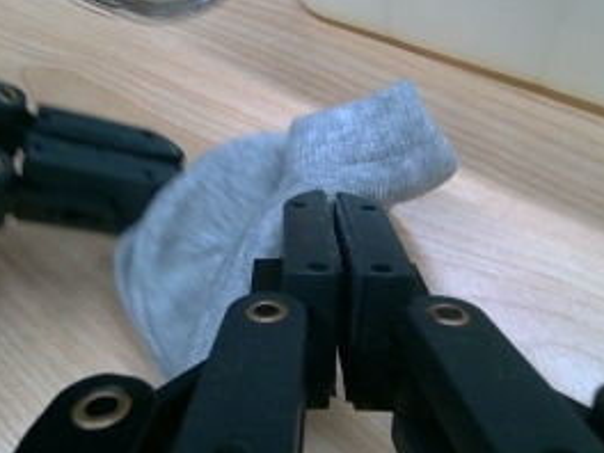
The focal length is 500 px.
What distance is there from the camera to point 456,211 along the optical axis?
148mm

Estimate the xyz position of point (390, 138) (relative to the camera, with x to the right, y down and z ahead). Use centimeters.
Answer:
(1.7, -1.7, 9.6)

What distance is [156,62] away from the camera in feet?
0.674

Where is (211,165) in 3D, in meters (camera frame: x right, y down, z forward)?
(-0.022, -0.015, 0.121)

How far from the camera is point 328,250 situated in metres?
0.078

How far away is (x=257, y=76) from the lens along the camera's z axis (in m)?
0.192

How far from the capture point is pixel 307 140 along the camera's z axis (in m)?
0.100

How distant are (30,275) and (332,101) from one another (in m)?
0.117

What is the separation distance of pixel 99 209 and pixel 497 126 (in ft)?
0.410

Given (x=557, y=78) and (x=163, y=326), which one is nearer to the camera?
(x=163, y=326)

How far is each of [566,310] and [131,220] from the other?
11.3 centimetres

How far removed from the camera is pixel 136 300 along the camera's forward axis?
0.114m

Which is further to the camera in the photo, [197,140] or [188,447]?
[197,140]

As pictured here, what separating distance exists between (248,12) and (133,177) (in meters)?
0.129

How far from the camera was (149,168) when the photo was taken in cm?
12.3

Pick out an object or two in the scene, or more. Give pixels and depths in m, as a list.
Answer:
- sock (213, 227): 0.115 m

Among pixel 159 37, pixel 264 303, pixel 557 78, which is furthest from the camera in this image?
pixel 159 37

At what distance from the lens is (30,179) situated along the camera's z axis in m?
0.117
